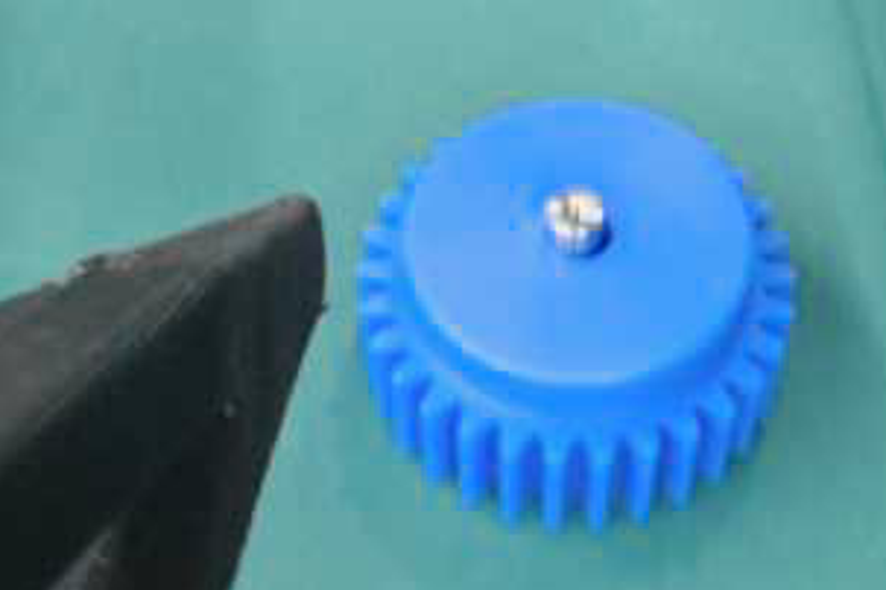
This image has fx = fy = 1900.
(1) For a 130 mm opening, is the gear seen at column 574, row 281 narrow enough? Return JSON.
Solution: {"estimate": true}
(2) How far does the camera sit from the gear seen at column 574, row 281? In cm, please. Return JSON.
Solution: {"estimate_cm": 38.2}
